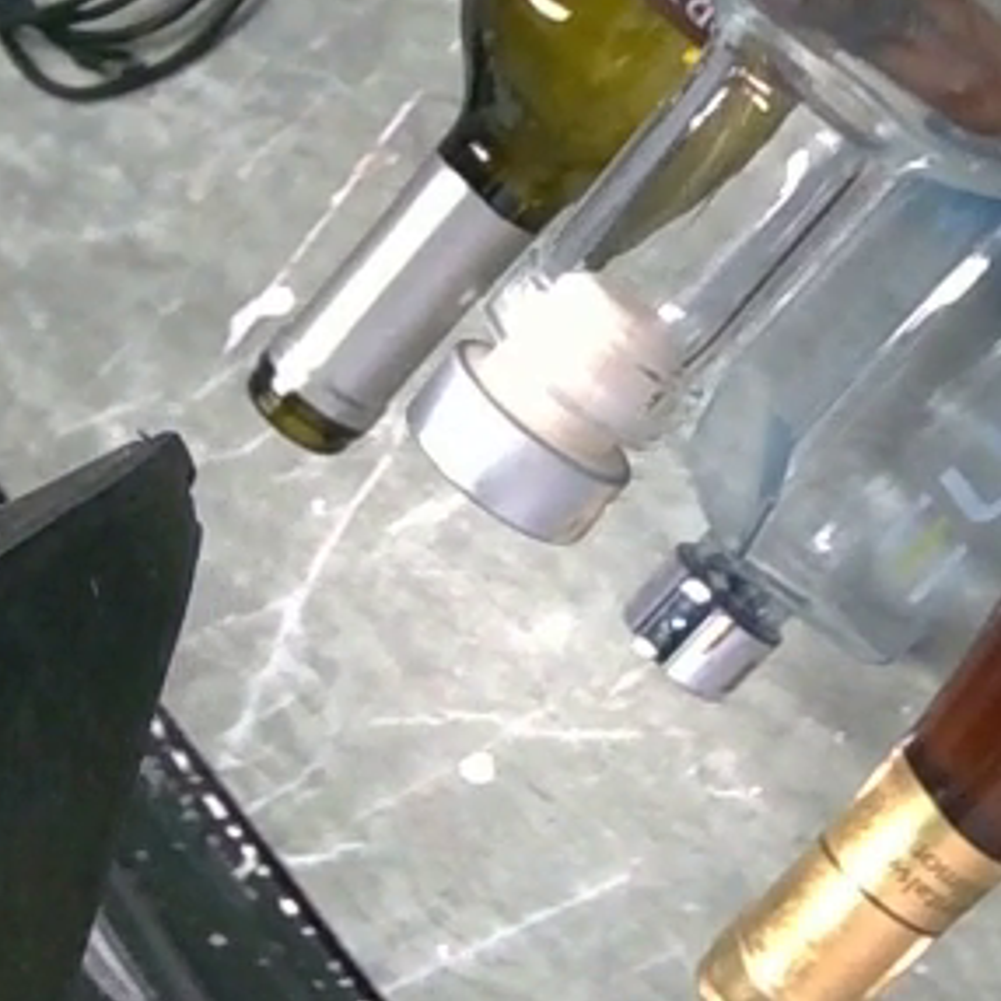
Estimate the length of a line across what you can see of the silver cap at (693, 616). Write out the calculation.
True size: about 3.3 cm
Edges: (652, 575), (751, 674)
Size in pixels = sqrt((751 - 652)^2 + (674 - 575)^2) = 140 px
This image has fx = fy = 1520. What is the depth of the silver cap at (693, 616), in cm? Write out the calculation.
Depth = focal length * true size / size in pixels = 1520 * 3.3 / 140 = 35.8 cm
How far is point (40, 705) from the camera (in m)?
0.112
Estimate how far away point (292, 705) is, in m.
0.497
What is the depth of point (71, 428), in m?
0.558
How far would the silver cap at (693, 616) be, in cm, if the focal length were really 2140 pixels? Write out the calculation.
Depth = focal length * true size / size in pixels = 2140 * 3.3 / 140 = 50.4 cm
